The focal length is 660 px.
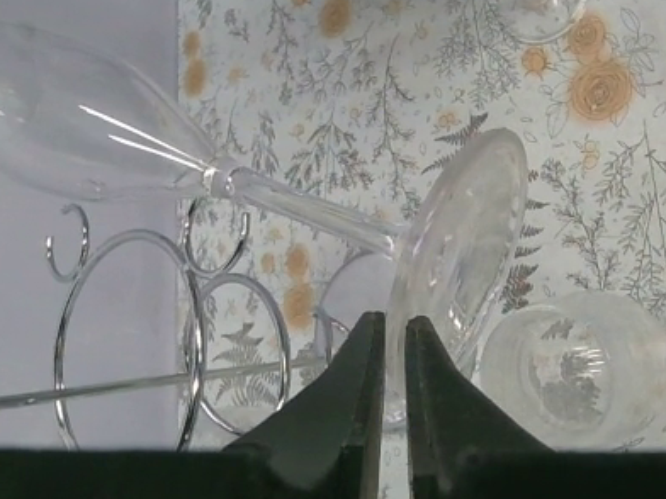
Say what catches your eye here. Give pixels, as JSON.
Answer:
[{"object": "glass", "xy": [65, 117]}]

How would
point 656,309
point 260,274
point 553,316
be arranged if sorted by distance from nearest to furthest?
point 656,309 < point 553,316 < point 260,274

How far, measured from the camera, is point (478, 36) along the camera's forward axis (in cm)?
49.1

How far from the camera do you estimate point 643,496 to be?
0.031 meters

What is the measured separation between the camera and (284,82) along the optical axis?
63.2 cm

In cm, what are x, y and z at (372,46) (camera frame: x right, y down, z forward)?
(3.5, -17.3, 56.0)

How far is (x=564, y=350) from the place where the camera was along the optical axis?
42.0 cm

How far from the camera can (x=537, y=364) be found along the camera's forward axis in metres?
0.431

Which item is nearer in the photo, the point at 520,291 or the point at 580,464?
the point at 580,464

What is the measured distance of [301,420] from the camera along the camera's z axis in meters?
0.088

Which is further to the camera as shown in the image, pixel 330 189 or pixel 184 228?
pixel 184 228

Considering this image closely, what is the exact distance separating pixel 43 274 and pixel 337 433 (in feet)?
2.044

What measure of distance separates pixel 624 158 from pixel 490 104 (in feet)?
0.368

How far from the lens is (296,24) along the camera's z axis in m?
0.627

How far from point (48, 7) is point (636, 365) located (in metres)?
0.627

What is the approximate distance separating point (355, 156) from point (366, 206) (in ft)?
0.147

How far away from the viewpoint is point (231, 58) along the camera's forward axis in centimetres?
68.9

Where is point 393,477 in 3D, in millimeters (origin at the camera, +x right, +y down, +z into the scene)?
(48, 179, 517)
